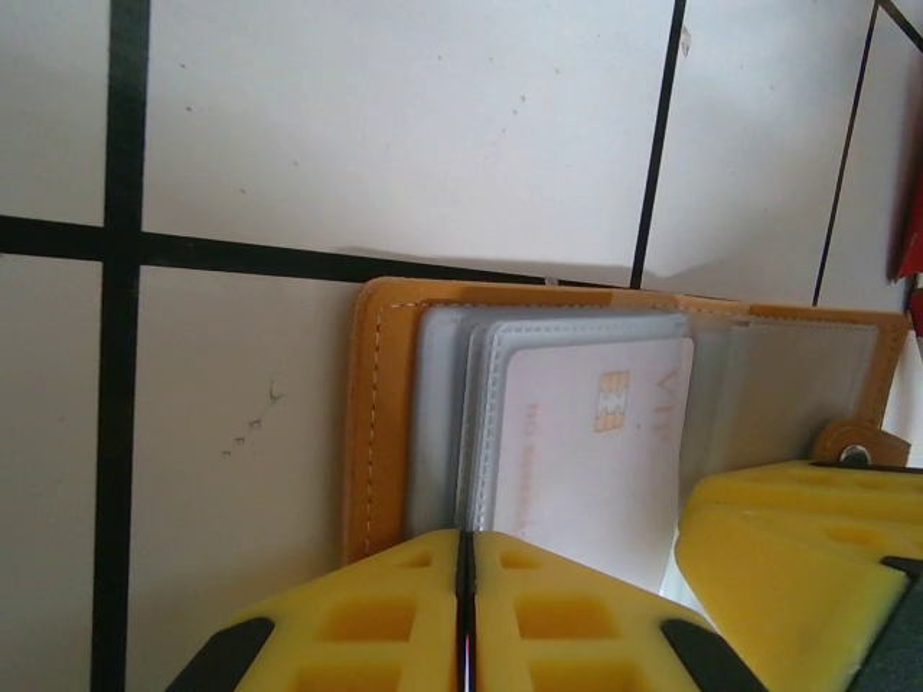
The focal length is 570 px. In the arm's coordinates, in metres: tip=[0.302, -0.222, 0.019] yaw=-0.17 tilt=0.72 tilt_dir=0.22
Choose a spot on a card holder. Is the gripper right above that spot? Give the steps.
Card holder: at (380, 418)
Where the gripper would land: (425, 527)
Error right in the image ≈ -0.012 m
Error up in the image ≈ 0.024 m
Image right, in the arm's axes = (cos(yaw), sin(yaw)) = (cos(-0.17), sin(-0.17)) = (0.986, -0.169)
Image up, in the arm's axes = (-sin(yaw), cos(yaw)) = (0.169, 0.986)
Move = error right × image right + error up × image up = -0.012 × (0.986, -0.169) + 0.024 × (0.169, 0.986) = (-0.008, 0.026) m
Goal = tip + move = (0.302, -0.222) + (-0.008, 0.026) = (0.294, -0.196) m
Length of the move = √((-0.008)² + 0.026²) = 0.027 m
Lined up (within 0.02 m)? 0.027 ≥ 0.02, so no
